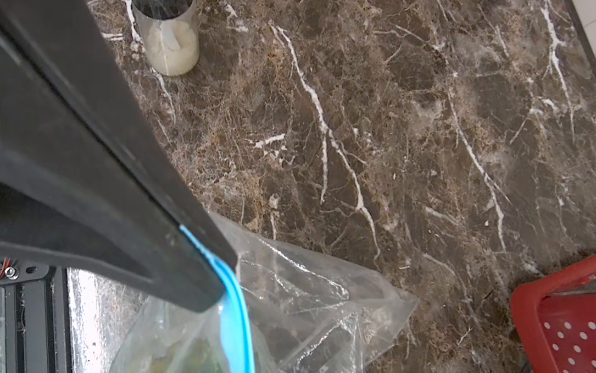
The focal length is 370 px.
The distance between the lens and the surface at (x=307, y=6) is 528 millimeters.
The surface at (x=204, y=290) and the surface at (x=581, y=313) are 403 millimeters apart.
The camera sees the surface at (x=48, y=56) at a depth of 66 millimeters.
